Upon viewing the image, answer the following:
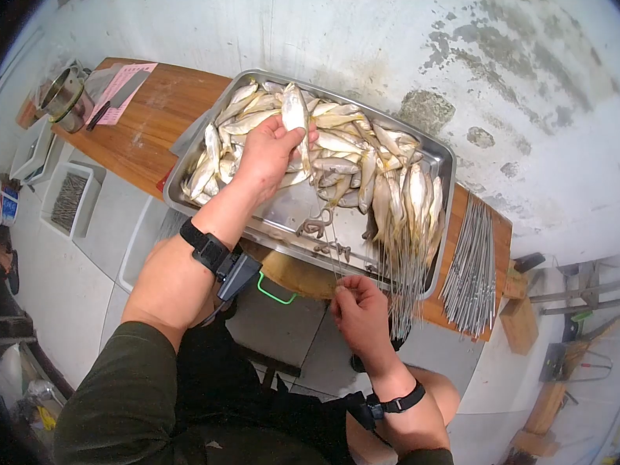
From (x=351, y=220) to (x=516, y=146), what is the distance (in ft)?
1.507

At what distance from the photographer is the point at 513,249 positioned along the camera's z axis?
4.017 feet

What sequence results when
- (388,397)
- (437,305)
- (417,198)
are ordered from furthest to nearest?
(437,305) → (417,198) → (388,397)

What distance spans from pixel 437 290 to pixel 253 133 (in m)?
0.561

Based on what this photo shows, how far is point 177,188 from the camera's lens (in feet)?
1.462

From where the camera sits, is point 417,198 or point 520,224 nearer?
point 417,198

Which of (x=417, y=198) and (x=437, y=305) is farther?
(x=437, y=305)

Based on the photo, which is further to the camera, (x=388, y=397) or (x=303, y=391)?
(x=303, y=391)

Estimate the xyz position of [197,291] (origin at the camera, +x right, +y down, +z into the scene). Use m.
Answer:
(-0.135, 0.069, 0.258)

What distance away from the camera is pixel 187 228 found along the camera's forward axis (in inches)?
10.88

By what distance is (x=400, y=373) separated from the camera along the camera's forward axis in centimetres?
26.9

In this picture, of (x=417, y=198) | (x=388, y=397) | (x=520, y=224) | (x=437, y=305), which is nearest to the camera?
(x=388, y=397)

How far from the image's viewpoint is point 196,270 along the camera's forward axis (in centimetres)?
25.9

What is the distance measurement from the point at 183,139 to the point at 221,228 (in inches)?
16.68

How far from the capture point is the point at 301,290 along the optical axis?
457 mm

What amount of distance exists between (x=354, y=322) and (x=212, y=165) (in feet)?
1.357

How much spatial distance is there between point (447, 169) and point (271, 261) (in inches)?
18.56

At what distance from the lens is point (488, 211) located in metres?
0.635

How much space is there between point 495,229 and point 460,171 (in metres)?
0.236

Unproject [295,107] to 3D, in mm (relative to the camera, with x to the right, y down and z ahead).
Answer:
(-24, -180, 313)

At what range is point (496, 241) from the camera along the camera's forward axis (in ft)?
1.991

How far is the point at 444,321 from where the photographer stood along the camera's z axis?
1.759 feet

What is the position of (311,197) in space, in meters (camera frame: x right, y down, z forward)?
(0.002, -0.073, 0.496)
